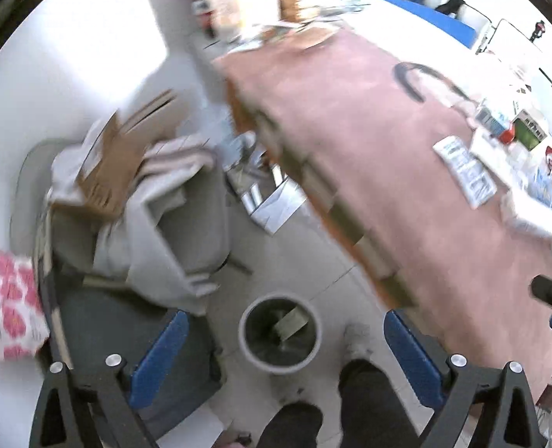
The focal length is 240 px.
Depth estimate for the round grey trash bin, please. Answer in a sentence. The photo places the round grey trash bin at a depth of 59 cm.
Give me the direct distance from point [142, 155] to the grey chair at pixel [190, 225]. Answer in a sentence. The vector from point [142, 155] to the grey chair at pixel [190, 225] has a length of 22 cm.
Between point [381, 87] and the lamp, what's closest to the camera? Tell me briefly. I can't find the lamp in this picture.
